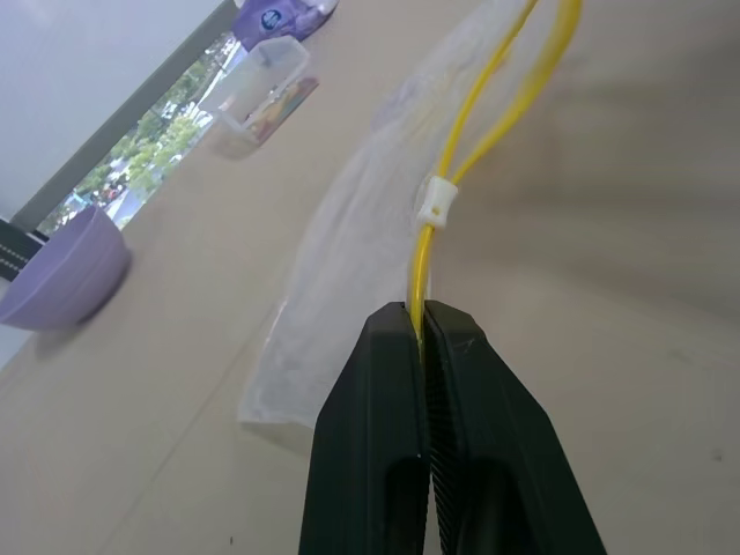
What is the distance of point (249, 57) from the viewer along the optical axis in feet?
1.455

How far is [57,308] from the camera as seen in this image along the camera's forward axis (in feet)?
1.142

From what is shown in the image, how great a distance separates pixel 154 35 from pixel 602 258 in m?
0.705

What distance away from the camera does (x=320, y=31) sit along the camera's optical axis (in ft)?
1.489

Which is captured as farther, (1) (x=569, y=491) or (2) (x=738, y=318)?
(2) (x=738, y=318)

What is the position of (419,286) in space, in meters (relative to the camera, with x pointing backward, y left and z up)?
(-0.097, -0.011, -0.001)

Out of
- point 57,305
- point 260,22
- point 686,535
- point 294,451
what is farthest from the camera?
point 260,22

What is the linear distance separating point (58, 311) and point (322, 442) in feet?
1.199

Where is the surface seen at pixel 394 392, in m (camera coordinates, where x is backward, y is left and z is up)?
(-0.065, -0.004, -0.016)

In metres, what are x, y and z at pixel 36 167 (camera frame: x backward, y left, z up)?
(-0.584, 0.427, 0.147)

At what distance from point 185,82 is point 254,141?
1.273ft

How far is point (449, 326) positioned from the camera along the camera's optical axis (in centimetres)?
7.5

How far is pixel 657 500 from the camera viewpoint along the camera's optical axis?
89mm

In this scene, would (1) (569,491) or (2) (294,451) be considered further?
(2) (294,451)

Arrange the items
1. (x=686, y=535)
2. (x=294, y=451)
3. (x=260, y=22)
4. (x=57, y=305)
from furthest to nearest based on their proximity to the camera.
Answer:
1. (x=260, y=22)
2. (x=57, y=305)
3. (x=294, y=451)
4. (x=686, y=535)

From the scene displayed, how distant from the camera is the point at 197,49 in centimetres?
66.3

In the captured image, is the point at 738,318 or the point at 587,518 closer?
the point at 587,518

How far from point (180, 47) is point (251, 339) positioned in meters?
0.613

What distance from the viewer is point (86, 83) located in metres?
0.602

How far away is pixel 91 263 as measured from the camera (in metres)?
0.364

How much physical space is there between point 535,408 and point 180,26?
75.5 centimetres

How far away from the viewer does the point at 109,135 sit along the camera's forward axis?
629mm

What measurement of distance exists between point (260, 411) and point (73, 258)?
0.270 m
